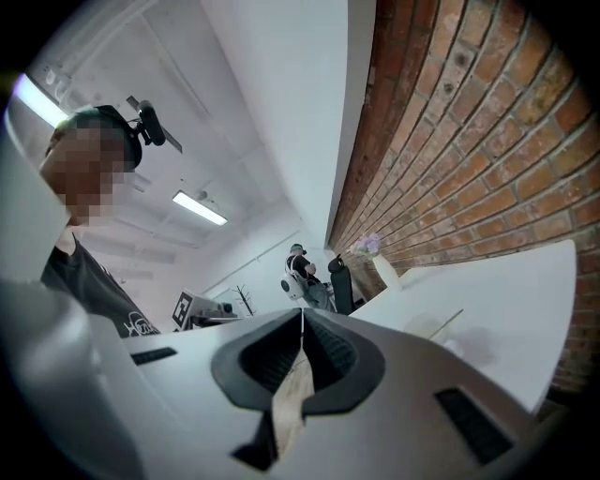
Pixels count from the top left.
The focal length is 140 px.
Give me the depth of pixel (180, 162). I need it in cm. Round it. The depth is 150 cm.
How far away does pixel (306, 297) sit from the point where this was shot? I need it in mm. 1948 mm.
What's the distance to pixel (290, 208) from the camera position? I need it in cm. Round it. That's 359 cm.
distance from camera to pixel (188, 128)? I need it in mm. 1217 mm.
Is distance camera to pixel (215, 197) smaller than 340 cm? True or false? true
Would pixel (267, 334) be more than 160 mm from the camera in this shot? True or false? false
